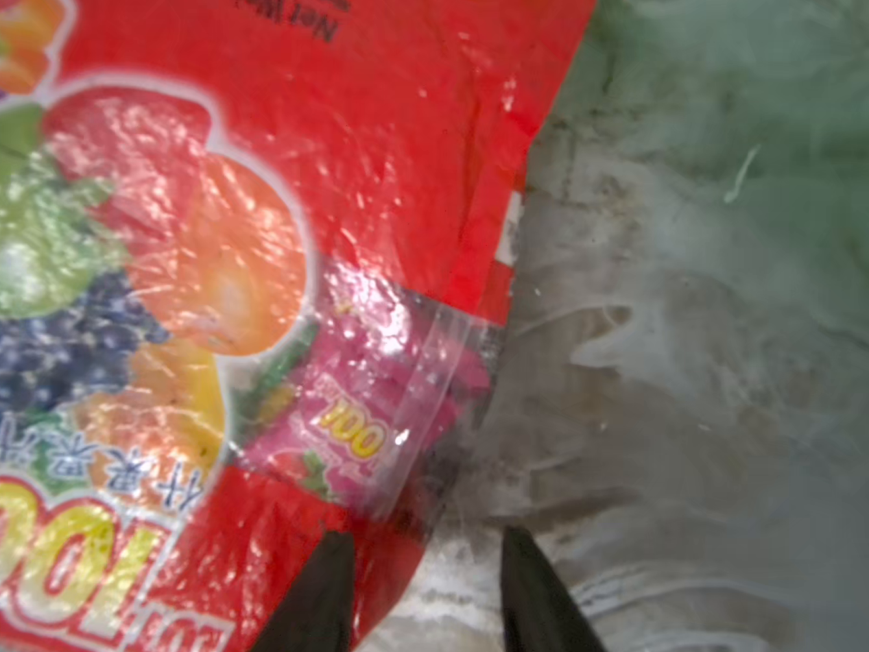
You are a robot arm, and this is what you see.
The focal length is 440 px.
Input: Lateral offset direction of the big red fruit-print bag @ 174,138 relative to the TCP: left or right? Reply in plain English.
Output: Horizontally, the big red fruit-print bag @ 174,138 is offset from the gripper to the left.
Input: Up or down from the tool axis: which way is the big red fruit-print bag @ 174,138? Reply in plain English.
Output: For pointing at the big red fruit-print bag @ 174,138, the required vertical shift in the gripper's frame is up.
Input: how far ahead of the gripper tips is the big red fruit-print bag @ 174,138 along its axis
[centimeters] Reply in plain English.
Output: Depth-wise, along the approach, the big red fruit-print bag @ 174,138 lies in front of the fingers by 1.7 cm.
